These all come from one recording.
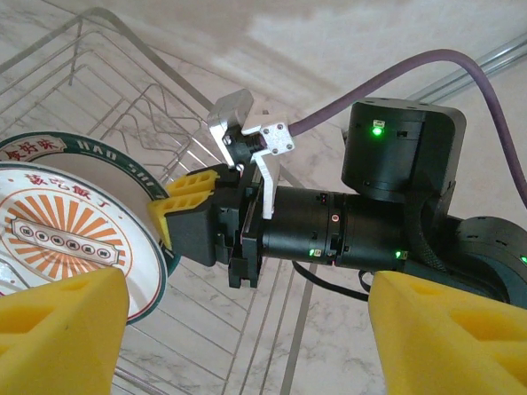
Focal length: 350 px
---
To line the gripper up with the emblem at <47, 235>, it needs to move 6.4 inches left.
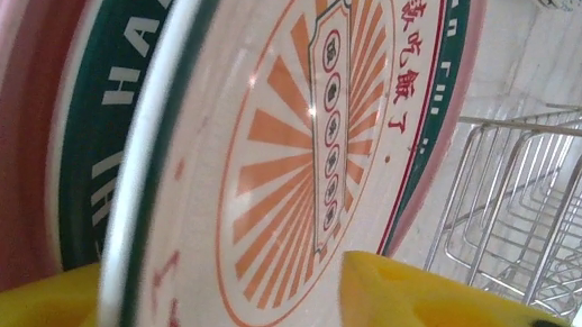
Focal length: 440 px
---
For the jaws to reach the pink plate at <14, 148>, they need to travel 1.5 inches left, 1.4 inches up and 0.4 inches back.
